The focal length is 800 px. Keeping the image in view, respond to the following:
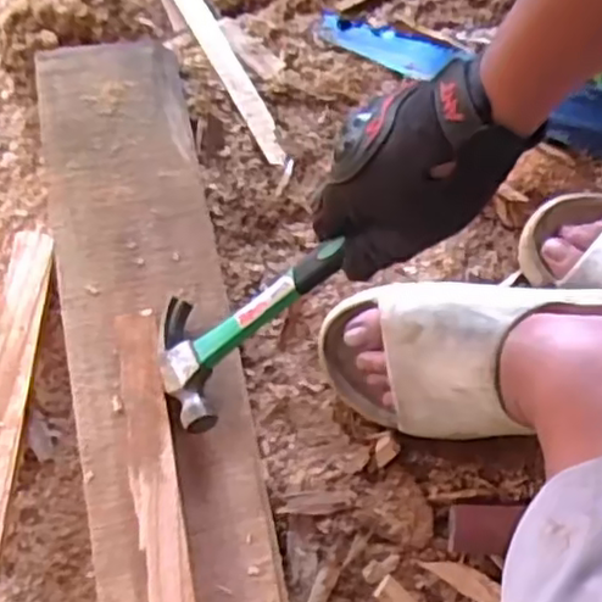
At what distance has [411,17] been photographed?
2.545 feet

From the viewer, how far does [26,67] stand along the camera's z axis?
2.569 ft

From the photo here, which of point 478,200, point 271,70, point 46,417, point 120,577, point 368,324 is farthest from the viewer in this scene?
point 271,70

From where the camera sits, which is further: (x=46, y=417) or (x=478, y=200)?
(x=46, y=417)

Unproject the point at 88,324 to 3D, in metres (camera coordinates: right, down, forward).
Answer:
(-0.157, 0.019, 0.614)

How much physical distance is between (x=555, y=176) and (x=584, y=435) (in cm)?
30.8

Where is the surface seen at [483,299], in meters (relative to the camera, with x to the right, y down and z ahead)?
(0.131, -0.001, 0.564)

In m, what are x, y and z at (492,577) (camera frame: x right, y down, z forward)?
(0.140, 0.202, 0.559)

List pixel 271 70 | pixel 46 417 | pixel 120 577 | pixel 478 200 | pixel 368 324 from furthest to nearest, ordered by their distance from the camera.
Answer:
pixel 271 70, pixel 46 417, pixel 368 324, pixel 120 577, pixel 478 200

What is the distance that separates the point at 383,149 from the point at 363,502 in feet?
0.890

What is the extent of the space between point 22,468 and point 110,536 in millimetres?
137

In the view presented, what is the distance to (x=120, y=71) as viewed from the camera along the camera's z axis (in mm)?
716

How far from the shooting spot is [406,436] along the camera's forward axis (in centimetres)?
60.5

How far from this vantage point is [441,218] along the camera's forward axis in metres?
0.460

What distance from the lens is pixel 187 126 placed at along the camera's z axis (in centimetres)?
70.4

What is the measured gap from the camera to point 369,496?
58.6cm

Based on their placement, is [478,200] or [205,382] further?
[205,382]

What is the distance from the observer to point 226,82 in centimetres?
74.7

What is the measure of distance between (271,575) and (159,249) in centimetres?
26.5

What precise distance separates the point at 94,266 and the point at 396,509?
29.6 cm

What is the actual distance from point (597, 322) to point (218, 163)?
355mm

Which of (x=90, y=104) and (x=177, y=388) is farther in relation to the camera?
(x=90, y=104)

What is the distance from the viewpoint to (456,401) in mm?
552
